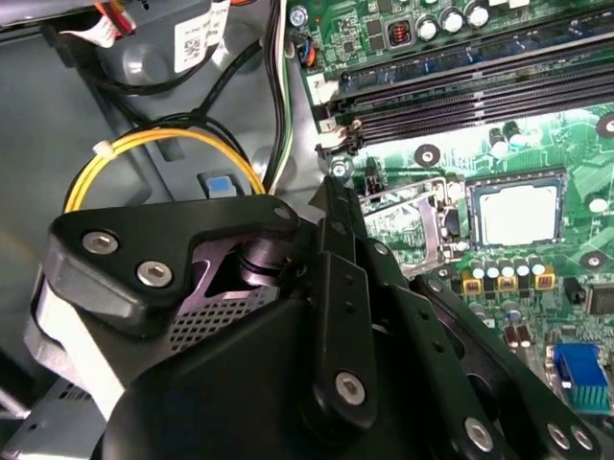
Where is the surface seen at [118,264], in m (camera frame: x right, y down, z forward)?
(-0.035, 0.007, 0.071)

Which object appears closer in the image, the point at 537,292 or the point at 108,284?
the point at 108,284

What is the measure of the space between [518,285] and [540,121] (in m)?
0.097

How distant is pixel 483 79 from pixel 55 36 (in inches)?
6.24

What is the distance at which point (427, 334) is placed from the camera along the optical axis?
0.088m

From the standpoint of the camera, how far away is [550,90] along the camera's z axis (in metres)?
0.152

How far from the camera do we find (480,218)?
0.624 ft

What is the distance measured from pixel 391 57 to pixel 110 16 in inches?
4.15

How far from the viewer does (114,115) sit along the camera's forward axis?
0.209 meters

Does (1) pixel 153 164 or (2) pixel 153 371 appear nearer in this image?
(2) pixel 153 371

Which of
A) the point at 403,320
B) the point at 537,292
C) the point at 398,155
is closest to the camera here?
the point at 403,320

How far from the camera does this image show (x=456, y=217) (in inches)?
7.73

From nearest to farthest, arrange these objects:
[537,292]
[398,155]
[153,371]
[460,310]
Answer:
[153,371] → [460,310] → [398,155] → [537,292]

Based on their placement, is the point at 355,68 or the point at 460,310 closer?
the point at 460,310

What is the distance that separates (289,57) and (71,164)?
0.114 meters

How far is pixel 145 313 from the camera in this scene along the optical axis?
0.223ft

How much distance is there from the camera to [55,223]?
0.072 meters

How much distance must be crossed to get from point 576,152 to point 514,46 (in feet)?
0.222

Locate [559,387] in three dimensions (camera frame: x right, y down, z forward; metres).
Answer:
(0.157, 0.099, 0.232)

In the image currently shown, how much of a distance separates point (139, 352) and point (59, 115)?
0.510 feet

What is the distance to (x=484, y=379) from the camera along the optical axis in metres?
0.098

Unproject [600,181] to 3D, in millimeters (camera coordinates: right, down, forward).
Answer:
(135, -21, 172)

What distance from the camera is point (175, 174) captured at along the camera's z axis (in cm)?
23.3
